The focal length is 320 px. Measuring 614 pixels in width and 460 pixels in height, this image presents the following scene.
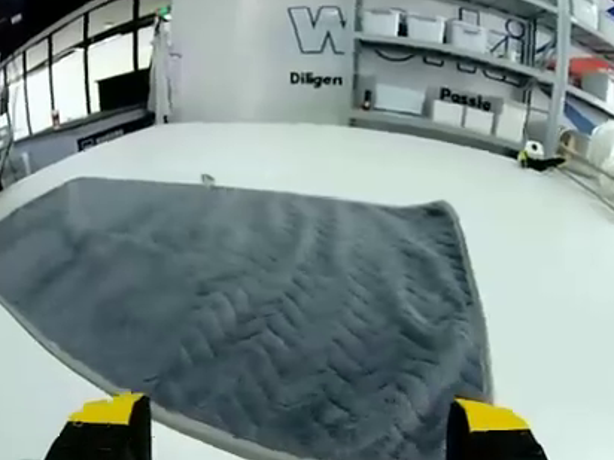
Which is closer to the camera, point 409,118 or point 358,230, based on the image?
point 358,230

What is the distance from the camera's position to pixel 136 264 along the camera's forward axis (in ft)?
0.869

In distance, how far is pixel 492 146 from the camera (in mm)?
2329

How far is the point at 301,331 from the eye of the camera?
20.4 cm

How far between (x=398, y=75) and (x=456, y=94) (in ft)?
1.720

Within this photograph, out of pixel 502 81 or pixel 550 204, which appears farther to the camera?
pixel 502 81

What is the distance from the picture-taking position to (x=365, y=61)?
7.768 feet

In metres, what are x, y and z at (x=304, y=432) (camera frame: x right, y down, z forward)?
(0.000, 0.104, 0.138)

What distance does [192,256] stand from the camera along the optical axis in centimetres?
28.1

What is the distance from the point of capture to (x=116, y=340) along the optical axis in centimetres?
18.1

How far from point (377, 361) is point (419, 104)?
238.1 centimetres

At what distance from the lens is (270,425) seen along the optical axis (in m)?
0.140

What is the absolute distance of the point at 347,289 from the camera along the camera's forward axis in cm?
24.7

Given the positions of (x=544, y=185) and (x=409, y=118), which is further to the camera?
(x=409, y=118)

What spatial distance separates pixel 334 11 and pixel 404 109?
3.530 feet

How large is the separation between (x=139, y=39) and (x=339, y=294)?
13.846 feet

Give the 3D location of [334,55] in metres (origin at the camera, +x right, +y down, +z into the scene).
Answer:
(0.249, -1.501, 2.402)

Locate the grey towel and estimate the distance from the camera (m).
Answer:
[260, 305], 0.225 m
